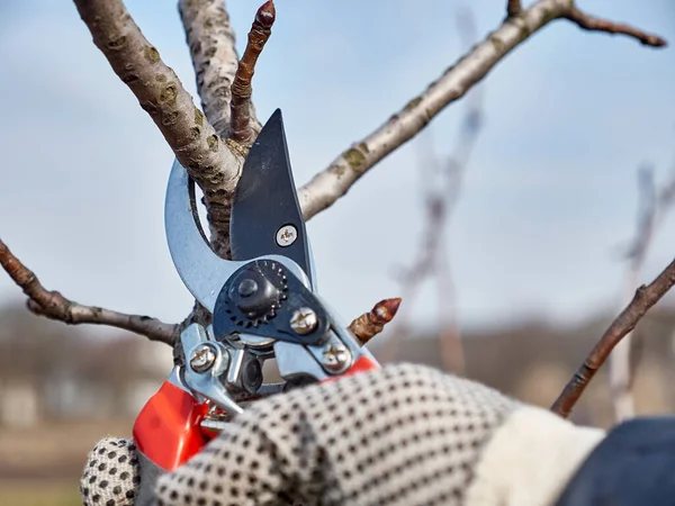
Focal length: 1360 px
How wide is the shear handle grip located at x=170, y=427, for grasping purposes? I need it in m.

0.025 metres

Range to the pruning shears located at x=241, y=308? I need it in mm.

489 millimetres

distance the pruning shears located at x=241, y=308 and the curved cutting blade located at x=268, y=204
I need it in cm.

5.1 centimetres

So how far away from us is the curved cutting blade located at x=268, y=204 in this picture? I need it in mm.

522 millimetres

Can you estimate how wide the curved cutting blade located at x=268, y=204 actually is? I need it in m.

0.025 metres

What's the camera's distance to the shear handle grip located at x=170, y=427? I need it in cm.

46.6 centimetres

